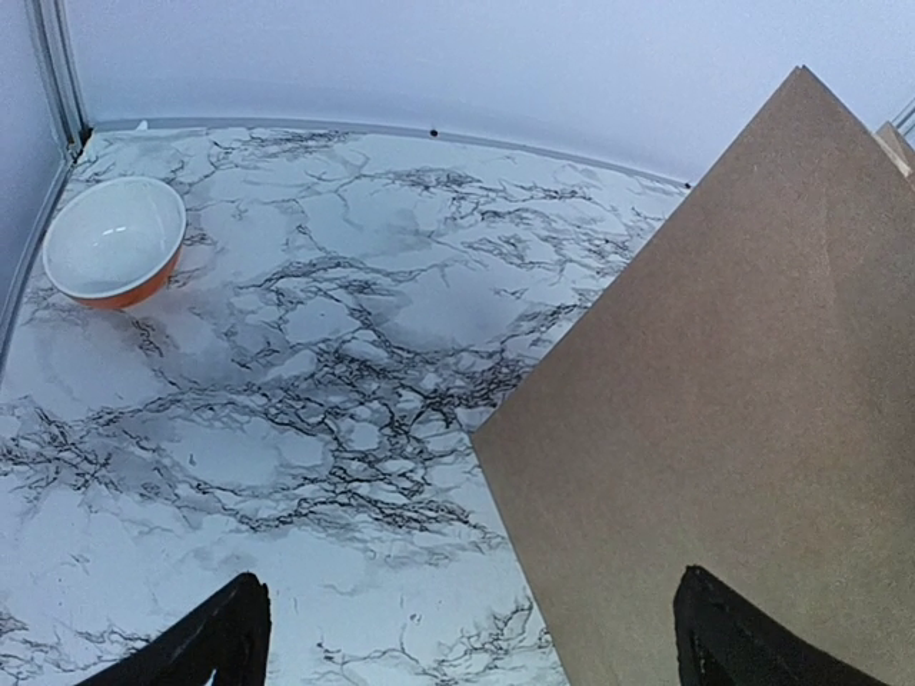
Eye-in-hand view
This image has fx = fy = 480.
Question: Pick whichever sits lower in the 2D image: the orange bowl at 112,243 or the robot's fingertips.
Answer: The robot's fingertips are lower in the 2D image.

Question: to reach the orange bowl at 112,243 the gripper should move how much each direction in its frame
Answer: It needs 28.6 cm to the left, 3.8 cm up and 25.4 cm forward.

